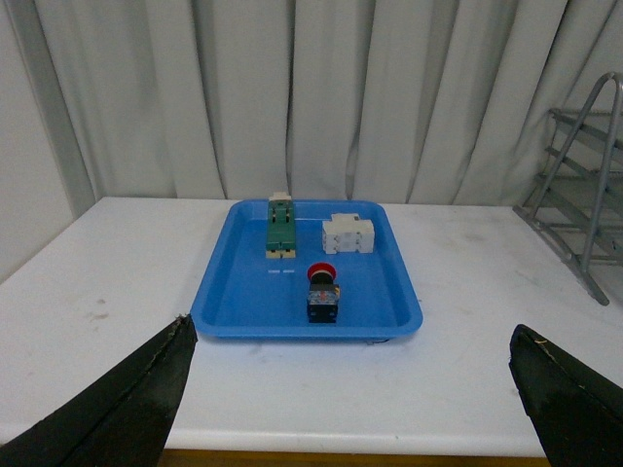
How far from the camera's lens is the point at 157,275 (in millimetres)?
560

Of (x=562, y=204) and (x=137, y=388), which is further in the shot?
(x=562, y=204)

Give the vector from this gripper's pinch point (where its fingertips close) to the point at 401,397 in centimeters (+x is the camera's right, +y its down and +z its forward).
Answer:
(8.2, 13.7, 28.6)

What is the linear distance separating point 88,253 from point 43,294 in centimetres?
10.1

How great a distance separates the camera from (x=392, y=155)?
685 mm

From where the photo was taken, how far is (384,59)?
0.595m

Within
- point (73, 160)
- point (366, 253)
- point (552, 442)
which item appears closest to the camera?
point (552, 442)

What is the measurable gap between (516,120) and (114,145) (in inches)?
27.61

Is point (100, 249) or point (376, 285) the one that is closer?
point (376, 285)

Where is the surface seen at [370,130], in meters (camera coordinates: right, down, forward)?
(0.100, -0.184, 0.659)

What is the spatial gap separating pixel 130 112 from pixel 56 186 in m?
0.179

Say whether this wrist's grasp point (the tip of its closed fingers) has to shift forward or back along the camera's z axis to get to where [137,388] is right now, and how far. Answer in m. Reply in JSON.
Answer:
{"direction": "back", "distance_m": 0.028}

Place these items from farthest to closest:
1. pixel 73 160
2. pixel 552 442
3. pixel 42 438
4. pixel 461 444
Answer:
pixel 73 160
pixel 461 444
pixel 552 442
pixel 42 438

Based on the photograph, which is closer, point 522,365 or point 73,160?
point 522,365

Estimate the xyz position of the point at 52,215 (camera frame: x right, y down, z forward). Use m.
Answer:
(-0.438, -0.040, 0.652)

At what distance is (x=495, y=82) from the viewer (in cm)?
62.1

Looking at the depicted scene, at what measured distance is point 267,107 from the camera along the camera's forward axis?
0.642 m

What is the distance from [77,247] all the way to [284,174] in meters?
0.367

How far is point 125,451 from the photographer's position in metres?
0.072

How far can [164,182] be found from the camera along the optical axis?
2.424 feet

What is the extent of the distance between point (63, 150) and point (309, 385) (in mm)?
589

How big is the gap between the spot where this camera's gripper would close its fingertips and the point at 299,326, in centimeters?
38.0

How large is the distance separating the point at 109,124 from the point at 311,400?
579 mm

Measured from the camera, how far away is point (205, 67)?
24.35 inches

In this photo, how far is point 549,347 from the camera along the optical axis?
3.43 inches

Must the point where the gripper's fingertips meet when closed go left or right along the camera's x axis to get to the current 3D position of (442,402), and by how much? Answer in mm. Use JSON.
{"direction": "right", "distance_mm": 121}

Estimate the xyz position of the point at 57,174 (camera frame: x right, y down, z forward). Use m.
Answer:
(-0.433, -0.111, 0.658)
